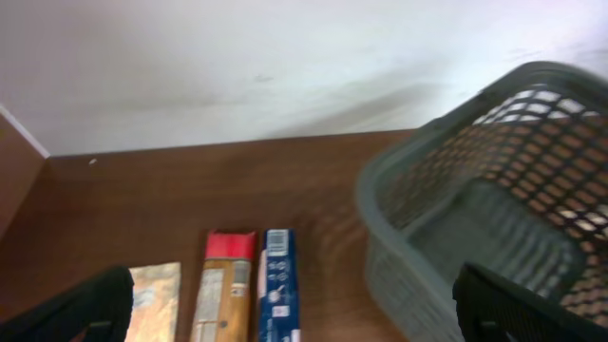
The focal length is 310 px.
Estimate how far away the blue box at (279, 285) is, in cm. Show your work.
Physical span ≈ 5.7 cm
Opposite edges: (258, 285), (296, 285)
Apparent span = 296 − 258 = 38 px
Depth = focal length × physical span / apparent span = 310 × 5.7 / 38 = 46.5 cm
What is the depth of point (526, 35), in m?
0.593
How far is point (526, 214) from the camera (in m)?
0.590
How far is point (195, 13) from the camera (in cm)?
50.7
